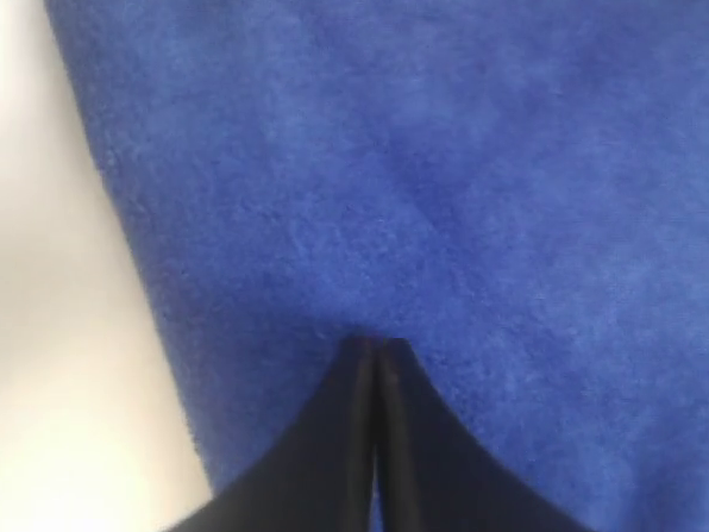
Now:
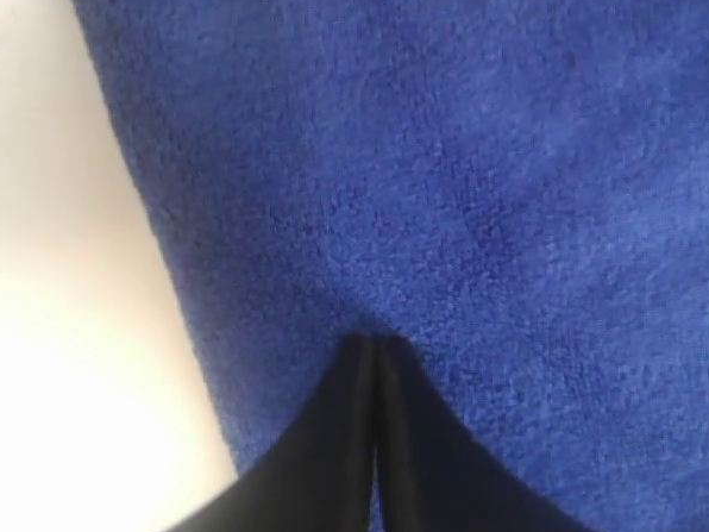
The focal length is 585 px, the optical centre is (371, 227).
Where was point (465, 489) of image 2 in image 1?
on the gripper
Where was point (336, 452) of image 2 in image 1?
on the gripper
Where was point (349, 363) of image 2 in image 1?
on the gripper
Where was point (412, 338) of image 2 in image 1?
moved
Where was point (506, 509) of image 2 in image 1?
on the gripper
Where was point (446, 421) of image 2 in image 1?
on the gripper
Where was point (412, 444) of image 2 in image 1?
on the gripper
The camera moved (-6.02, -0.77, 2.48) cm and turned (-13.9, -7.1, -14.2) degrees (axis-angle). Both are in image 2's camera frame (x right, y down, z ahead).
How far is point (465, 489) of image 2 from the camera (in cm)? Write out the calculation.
In image 1: it moves with the camera, so can't triangulate
Estimated depth ≈ 6.8 cm
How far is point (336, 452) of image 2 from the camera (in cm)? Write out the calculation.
In image 1: it moves with the camera, so can't triangulate
Estimated depth ≈ 7.6 cm
